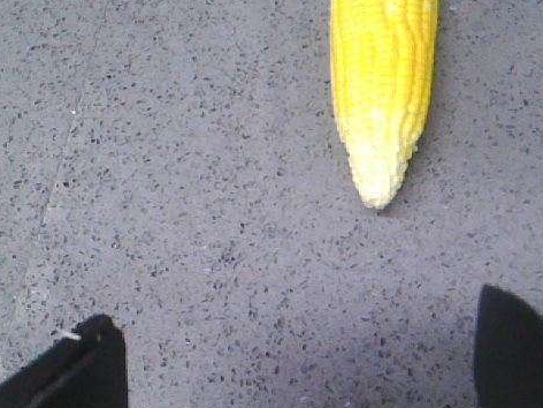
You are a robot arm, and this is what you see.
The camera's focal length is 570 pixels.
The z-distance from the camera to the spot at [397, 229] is 0.243 m.
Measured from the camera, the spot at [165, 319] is 0.232 m away.
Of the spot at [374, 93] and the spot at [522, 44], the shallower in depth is the spot at [374, 93].
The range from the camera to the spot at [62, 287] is 0.241 m.
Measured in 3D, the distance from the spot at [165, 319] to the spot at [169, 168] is 0.070 m.
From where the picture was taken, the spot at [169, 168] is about 0.262 m away.
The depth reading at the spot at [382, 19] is 0.237 m.
